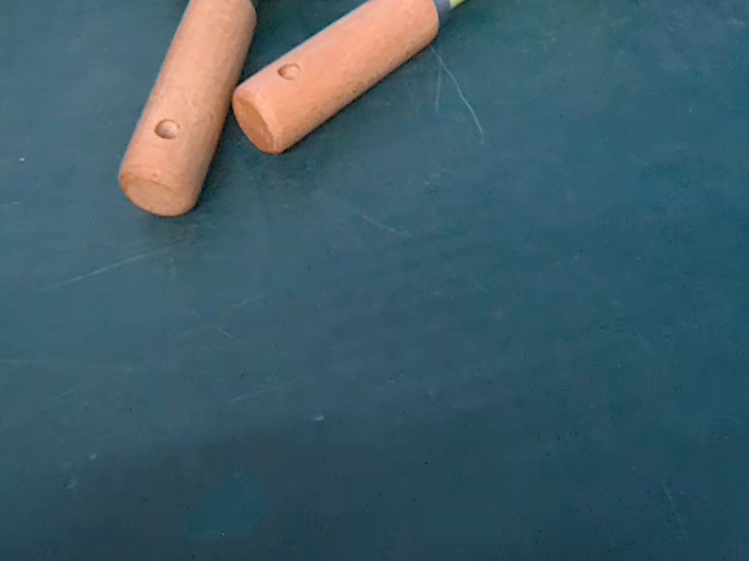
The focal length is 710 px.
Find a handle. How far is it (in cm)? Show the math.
Location: (174, 140)
Edge pixels: (156, 80), (229, 107)
Apparent span = √((229 - 156)² + (107 - 80)²) = 78 px
Physical span ≈ 2.6 cm
Distance = focal length × physical span / apparent span = 710 × 2.6 / 78 = 23.7 cm
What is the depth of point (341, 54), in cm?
25.7
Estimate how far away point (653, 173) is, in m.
0.261
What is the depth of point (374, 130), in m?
0.266
